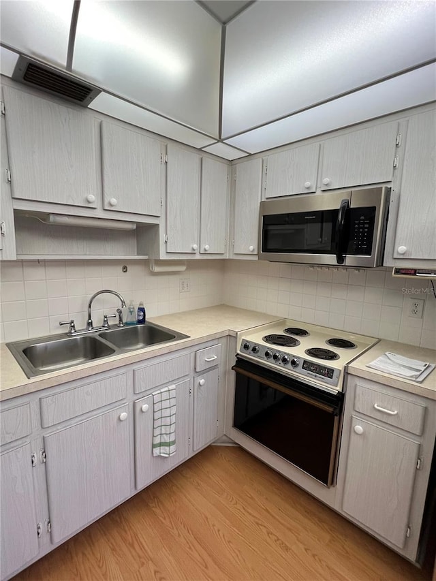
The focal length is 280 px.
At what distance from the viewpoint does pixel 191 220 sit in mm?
2131

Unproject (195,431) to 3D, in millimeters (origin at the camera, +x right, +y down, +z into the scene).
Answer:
(-153, 978, 1961)

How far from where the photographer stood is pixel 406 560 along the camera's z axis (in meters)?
1.45

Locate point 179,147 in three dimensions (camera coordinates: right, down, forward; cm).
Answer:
(-27, -100, 199)

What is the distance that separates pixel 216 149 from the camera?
6.86 feet

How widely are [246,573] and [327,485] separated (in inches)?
23.5

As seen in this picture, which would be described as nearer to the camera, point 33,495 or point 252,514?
point 33,495

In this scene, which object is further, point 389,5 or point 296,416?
point 296,416

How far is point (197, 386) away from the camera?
1.93m

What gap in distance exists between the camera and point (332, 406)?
152 cm

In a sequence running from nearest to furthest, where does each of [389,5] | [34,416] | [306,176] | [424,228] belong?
[389,5] < [34,416] < [424,228] < [306,176]

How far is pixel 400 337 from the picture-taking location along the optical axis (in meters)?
1.85

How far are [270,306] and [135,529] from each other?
1781 mm

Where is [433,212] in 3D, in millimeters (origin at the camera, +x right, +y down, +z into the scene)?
(1082, -390, 1420)

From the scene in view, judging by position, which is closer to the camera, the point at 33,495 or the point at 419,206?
the point at 33,495

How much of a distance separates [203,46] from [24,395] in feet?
5.32

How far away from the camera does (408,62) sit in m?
1.14

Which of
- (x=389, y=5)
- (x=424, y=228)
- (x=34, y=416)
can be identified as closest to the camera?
(x=389, y=5)

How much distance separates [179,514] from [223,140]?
2.37 m

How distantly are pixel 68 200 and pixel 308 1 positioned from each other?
1.34 metres

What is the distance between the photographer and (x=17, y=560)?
122 cm

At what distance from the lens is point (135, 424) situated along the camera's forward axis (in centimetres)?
159

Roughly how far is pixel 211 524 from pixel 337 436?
34.8 inches
